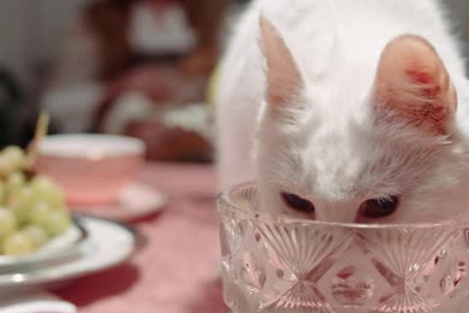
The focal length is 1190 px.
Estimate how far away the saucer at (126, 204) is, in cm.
92.6
